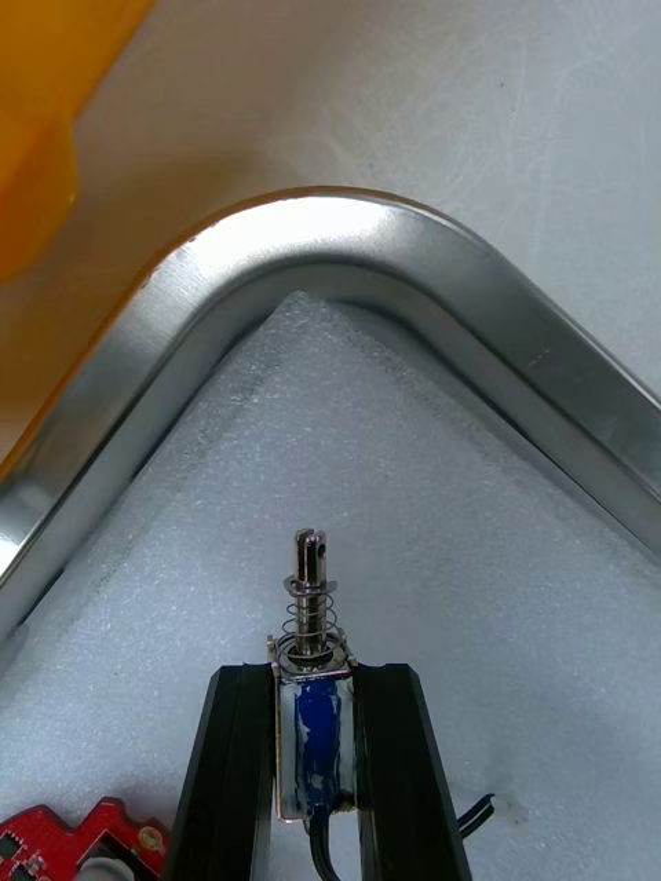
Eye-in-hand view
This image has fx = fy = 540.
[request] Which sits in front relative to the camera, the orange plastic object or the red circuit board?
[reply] The orange plastic object.
